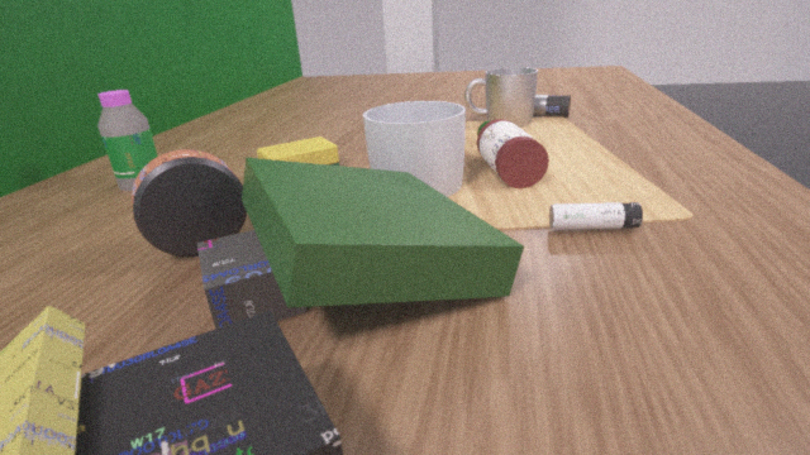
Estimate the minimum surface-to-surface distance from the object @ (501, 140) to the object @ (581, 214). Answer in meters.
0.08
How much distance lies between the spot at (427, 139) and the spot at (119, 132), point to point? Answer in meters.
0.35
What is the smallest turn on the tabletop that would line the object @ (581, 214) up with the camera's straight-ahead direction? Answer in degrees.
84
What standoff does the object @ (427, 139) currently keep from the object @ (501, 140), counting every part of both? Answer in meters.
0.03
